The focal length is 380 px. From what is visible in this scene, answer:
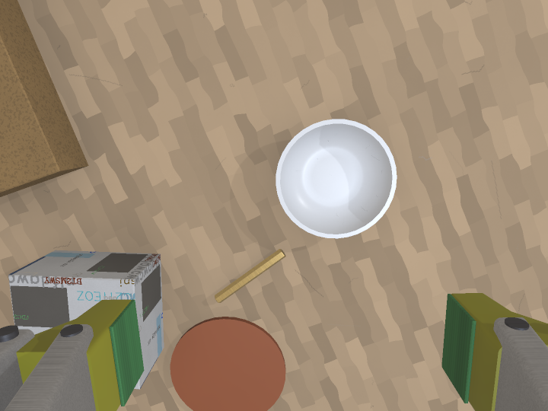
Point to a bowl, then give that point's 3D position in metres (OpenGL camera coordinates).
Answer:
[336, 178], at (0.045, 0.019, -0.273)

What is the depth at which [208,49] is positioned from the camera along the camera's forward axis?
26.3cm

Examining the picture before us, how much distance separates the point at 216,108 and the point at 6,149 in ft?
0.454

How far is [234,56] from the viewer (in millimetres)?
263

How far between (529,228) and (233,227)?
0.719ft

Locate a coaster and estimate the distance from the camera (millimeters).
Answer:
(227, 366), 307 millimeters

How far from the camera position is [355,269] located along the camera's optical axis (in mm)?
291

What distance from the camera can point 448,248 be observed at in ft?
0.934

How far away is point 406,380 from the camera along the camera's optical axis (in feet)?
1.010

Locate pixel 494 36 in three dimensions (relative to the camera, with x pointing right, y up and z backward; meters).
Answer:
(0.148, 0.113, -0.254)

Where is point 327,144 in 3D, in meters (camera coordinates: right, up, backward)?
(0.038, 0.043, -0.268)

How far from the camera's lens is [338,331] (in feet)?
0.990

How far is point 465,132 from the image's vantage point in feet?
0.877

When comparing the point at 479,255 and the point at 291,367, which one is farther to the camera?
the point at 291,367

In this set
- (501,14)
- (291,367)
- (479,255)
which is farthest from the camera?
(291,367)

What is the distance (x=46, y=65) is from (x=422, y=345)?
0.352 meters

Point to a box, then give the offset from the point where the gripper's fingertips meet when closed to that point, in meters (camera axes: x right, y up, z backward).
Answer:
(84,285), offset (-0.127, -0.015, -0.138)

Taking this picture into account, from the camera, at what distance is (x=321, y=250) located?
28.9 cm

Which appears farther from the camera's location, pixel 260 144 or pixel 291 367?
pixel 291 367

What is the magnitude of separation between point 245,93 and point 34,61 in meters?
0.144
